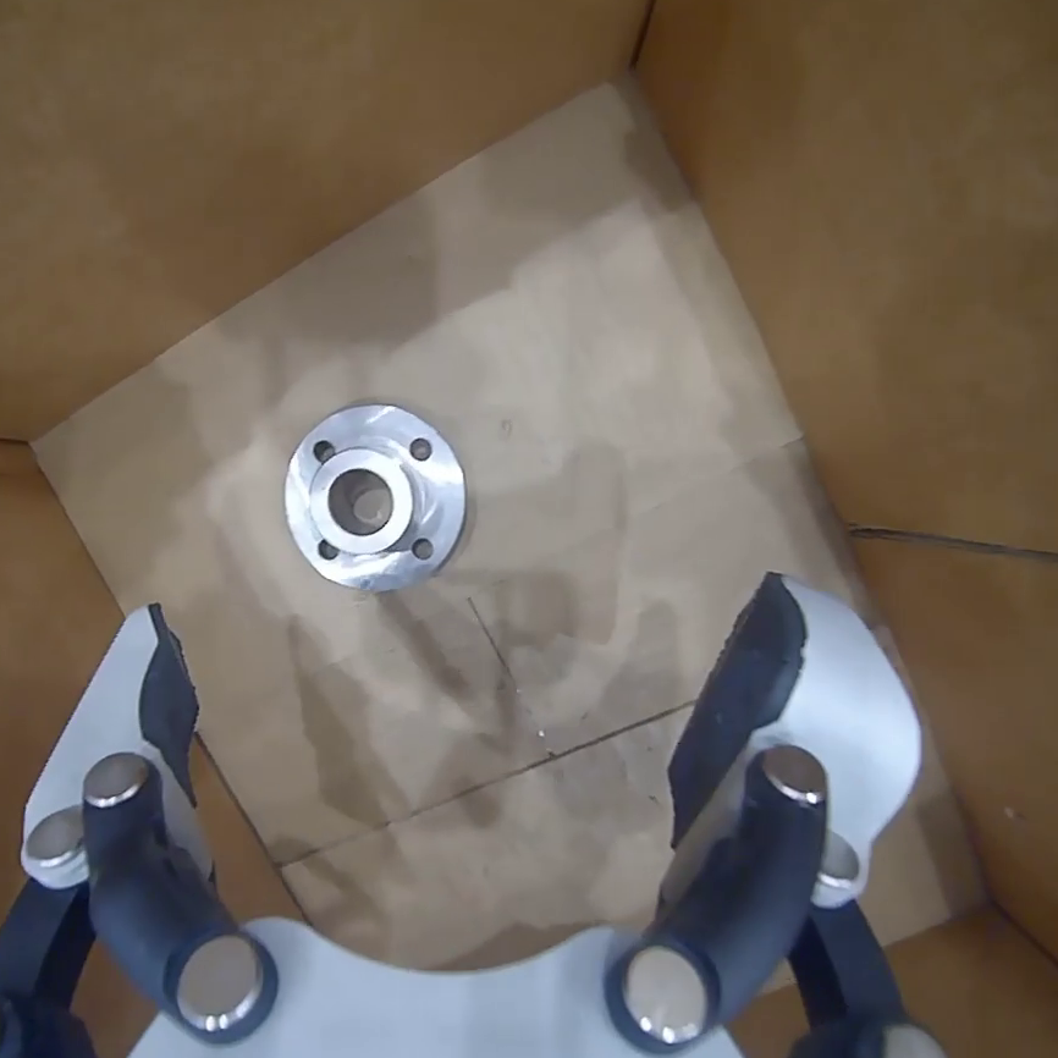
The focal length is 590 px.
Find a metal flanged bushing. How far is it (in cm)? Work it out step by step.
Location: (376, 489)
Edges: (375, 404), (375, 590)
Span in pixels = 590 − 404 = 186 px
True span ≈ 5.7 cm
Distance = focal length × true span / span in pixels = 590 × 5.7 / 186 = 18.1 cm
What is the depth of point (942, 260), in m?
0.096
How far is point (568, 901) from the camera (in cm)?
20.2
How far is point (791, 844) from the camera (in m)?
0.067
